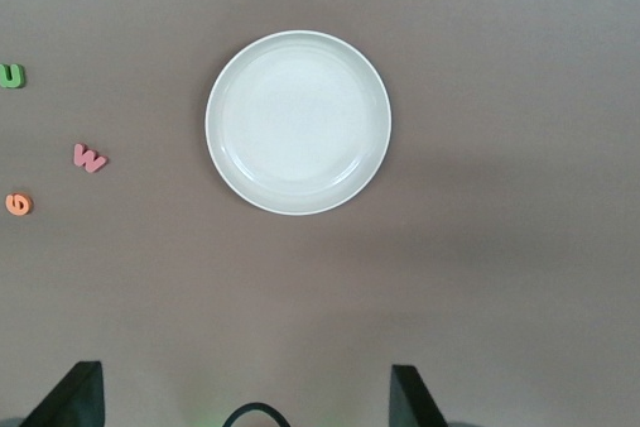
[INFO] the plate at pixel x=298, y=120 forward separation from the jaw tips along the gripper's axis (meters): 0.39
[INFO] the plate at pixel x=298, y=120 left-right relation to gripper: right
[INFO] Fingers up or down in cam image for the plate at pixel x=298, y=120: up
